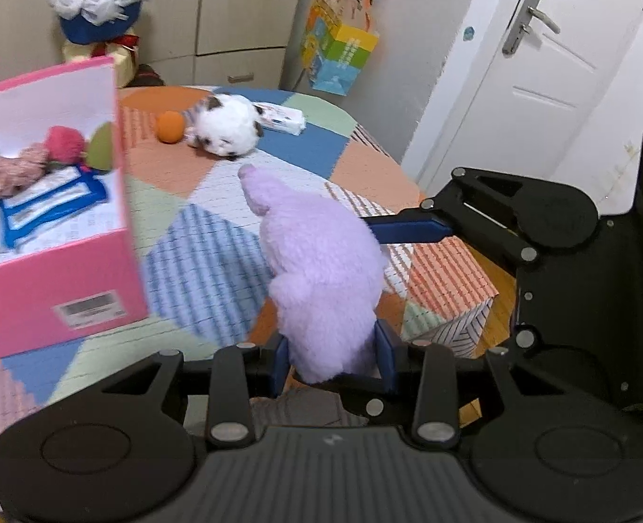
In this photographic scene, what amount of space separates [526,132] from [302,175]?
0.937m

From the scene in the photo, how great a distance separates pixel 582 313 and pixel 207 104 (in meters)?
0.387

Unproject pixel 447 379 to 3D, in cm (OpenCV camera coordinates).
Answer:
(3.1, 2.9, 8.0)

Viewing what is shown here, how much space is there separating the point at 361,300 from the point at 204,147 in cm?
29.7

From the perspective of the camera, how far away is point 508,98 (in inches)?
31.26

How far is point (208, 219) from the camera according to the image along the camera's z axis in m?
0.338

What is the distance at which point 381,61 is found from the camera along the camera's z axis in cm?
77.2

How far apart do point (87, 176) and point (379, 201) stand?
0.339 m

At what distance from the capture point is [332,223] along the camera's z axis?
0.561 ft

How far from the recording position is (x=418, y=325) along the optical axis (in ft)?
1.044

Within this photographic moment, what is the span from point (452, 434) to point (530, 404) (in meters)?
0.021

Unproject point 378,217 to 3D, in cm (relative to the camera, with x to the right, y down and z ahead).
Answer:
(3.2, -2.5, 19.6)

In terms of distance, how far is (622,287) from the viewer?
0.107 m

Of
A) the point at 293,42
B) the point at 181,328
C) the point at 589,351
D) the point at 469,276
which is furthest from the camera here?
the point at 293,42

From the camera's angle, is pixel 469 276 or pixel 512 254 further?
pixel 469 276

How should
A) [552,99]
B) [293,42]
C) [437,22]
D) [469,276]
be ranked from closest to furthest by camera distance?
1. [469,276]
2. [437,22]
3. [552,99]
4. [293,42]

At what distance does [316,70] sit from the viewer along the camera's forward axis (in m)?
0.792

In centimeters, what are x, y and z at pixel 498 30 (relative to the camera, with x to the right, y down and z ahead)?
(39.4, -51.4, 58.8)

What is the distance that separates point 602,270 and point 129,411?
173mm

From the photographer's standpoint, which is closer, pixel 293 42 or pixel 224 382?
pixel 224 382

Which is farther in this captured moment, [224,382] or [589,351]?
[589,351]

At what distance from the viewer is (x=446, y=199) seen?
0.179 meters

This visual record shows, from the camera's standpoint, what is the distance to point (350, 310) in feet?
0.480
